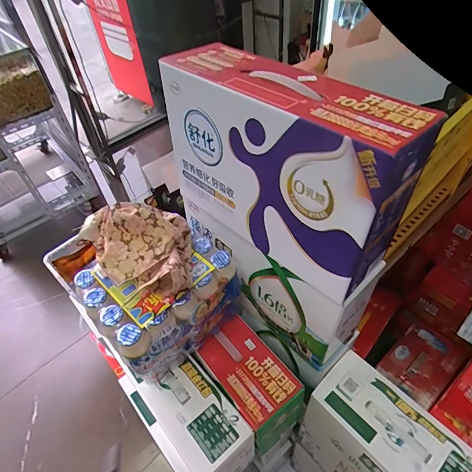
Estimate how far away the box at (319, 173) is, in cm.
45.3
